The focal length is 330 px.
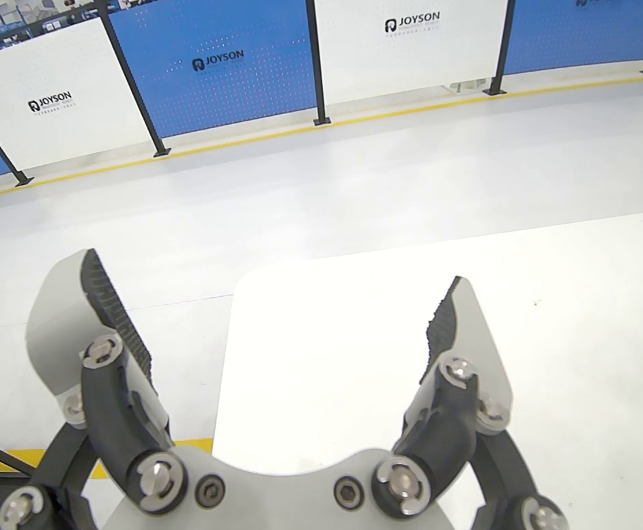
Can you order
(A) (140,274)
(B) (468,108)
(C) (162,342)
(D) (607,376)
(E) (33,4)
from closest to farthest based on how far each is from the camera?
(D) (607,376)
(C) (162,342)
(A) (140,274)
(B) (468,108)
(E) (33,4)

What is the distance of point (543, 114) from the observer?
2.42 meters

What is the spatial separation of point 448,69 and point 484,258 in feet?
9.25

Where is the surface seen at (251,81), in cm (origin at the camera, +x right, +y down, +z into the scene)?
(-55.9, -148.9, 256.0)

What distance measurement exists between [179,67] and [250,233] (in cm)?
167.9

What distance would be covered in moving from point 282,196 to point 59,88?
2.17 m

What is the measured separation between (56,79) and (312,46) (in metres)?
2.07

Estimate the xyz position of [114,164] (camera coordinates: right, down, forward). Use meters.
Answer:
(-1.829, -0.895, 2.648)

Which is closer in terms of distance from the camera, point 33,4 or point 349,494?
point 349,494

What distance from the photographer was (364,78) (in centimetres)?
264.7

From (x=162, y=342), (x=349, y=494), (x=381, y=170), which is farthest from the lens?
(x=381, y=170)

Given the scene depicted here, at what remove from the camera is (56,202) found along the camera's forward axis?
2.28 m

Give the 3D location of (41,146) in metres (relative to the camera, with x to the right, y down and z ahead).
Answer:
(-2.529, -1.086, 2.569)

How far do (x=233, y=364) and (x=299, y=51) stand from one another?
271.5 cm

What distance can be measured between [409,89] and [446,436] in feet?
10.34

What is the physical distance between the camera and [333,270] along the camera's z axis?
48.2cm

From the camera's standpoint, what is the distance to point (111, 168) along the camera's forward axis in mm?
2585

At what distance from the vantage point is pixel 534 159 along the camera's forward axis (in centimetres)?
204.0

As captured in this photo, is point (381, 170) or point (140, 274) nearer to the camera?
point (140, 274)

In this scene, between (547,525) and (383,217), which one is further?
(383,217)

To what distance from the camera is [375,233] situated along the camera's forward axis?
1.72 metres

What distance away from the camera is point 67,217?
2103 mm

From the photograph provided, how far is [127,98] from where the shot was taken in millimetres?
2499
